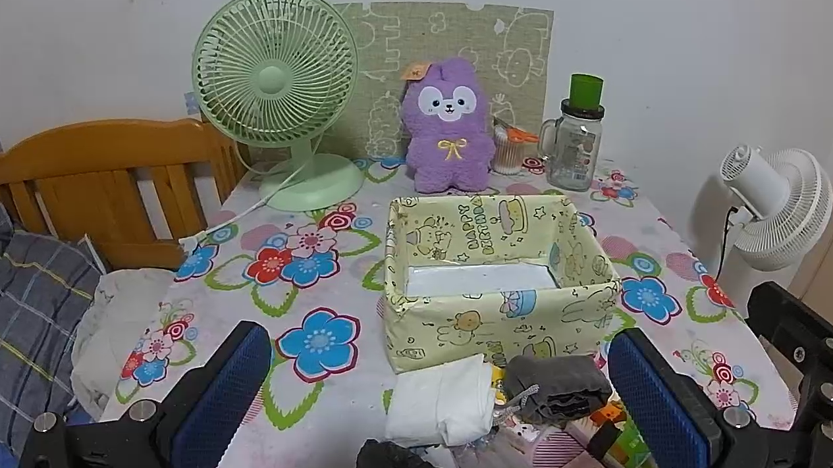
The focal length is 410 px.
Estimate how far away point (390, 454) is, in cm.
24.5
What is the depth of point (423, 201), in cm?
41.9
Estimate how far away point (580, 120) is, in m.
0.592
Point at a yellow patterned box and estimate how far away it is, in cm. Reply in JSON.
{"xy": [499, 275], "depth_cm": 45.0}
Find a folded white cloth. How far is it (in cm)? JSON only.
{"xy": [440, 399], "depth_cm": 27.4}
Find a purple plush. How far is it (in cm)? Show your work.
Position in the image: (447, 127)
Edges: (406, 129), (490, 122)
Span in the image = √((490 − 406)² + (129 − 122)²) = 84 px
Real span ≈ 13.4 cm
Distance = focal length × real span ÷ span in the image = 410 × 13.4 ÷ 84 = 65.4 cm
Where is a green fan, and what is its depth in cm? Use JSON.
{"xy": [276, 91], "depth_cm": 44.4}
